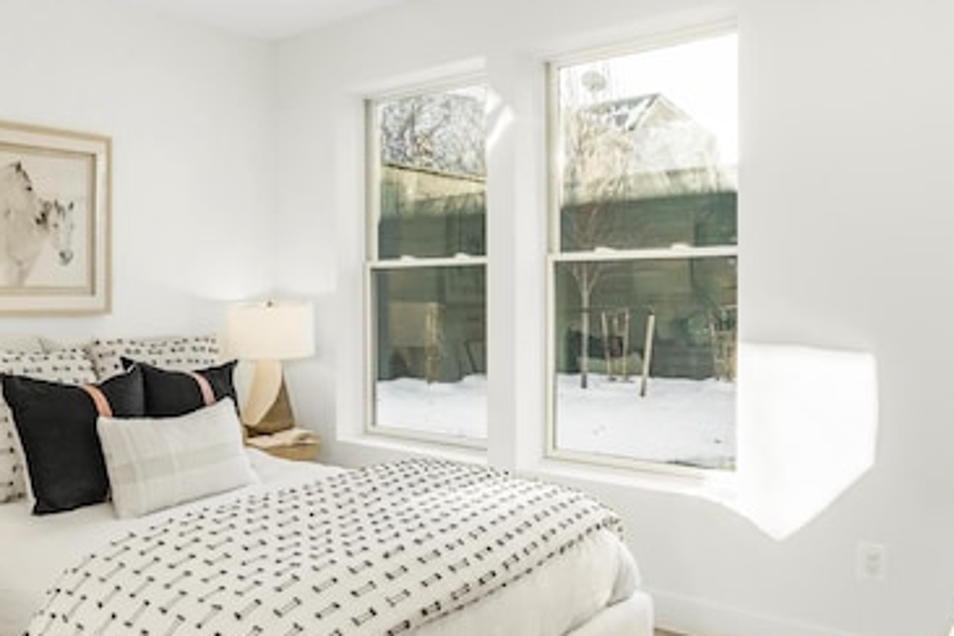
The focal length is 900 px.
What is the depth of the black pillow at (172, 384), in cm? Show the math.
Opposite edges: (123, 362), (235, 365)
Physical size ≈ 39.0 cm
Size in pixels = √((235 - 123)² + (365 - 362)²) = 112 px
Depth = focal length × physical size / size in pixels = 900 × 39.0 / 112 = 313.4 cm
